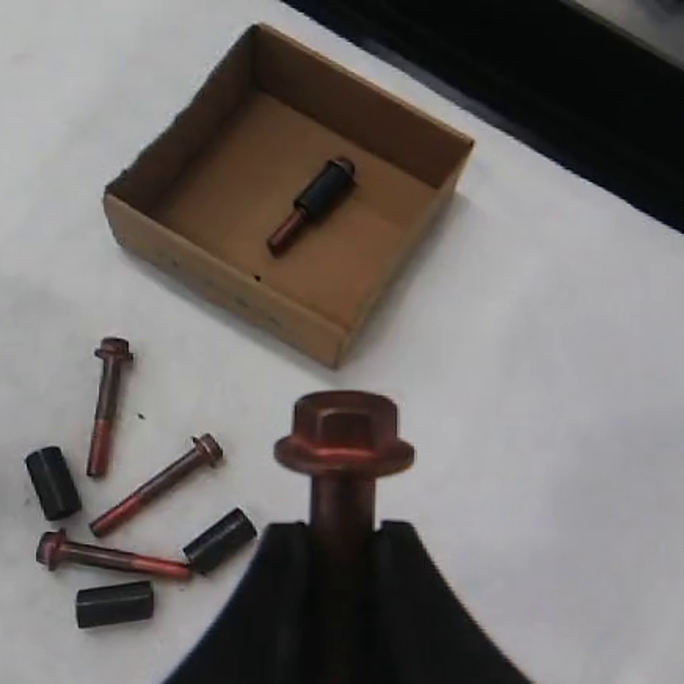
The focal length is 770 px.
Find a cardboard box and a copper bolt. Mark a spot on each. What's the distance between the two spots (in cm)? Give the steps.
Cardboard box: pixel (201, 196), depth ≈ 45.7 cm
Copper bolt: pixel (55, 549), depth ≈ 37.1 cm
Offset across the image ≈ 19.4 cm
Depth offset = 45.7 − 37.1 = 8.6 cm
Total distance = √(offset across the image² + depth offset²) = √(19.4² + 8.6²) = 21.2 cm
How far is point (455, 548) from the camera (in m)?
0.403
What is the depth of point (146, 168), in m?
0.422
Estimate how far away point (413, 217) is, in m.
0.465
